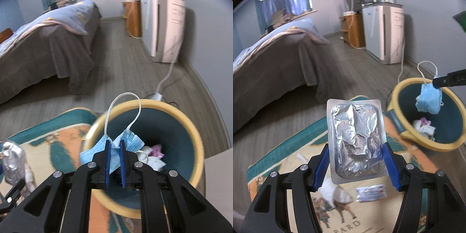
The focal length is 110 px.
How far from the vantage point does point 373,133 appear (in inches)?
4.54

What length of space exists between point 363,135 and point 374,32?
1013mm

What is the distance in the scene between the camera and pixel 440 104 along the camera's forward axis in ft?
0.552

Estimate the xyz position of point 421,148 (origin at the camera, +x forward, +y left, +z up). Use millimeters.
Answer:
(212, -168, -77)

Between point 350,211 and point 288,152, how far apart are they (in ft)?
0.690

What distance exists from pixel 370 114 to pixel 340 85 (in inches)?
27.96

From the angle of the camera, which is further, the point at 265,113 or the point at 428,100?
the point at 265,113

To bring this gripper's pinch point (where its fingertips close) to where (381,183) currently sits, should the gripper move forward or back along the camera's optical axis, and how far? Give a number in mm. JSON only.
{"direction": "forward", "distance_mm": 56}

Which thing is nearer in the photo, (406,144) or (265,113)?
(406,144)

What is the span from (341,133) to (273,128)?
2.468 ft

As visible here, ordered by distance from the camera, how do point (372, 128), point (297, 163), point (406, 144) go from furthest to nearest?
point (297, 163) > point (406, 144) > point (372, 128)

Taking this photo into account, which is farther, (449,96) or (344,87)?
(344,87)

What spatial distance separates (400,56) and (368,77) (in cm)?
43.1

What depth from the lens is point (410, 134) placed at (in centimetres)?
20.6

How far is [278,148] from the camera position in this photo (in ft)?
0.859

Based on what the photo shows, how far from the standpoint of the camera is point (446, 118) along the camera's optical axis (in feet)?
0.942

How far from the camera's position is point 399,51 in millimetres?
818

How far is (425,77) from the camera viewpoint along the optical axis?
716mm

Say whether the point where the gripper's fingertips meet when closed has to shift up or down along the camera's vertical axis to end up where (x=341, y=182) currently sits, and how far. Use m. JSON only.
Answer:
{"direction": "down", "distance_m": 0.038}

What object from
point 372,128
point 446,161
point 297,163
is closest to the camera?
point 372,128

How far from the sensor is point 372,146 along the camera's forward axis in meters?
0.111

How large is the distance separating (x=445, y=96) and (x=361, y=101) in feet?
1.170

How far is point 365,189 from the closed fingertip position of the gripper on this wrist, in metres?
0.118

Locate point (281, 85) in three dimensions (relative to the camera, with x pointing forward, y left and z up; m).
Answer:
(0.570, 0.419, 0.190)

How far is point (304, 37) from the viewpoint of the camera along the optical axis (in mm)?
433

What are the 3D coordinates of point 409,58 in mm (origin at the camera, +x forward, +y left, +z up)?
(831, -558, 561)

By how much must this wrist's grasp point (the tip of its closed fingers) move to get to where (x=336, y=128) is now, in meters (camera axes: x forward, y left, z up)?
(-0.010, 0.023, 0.024)
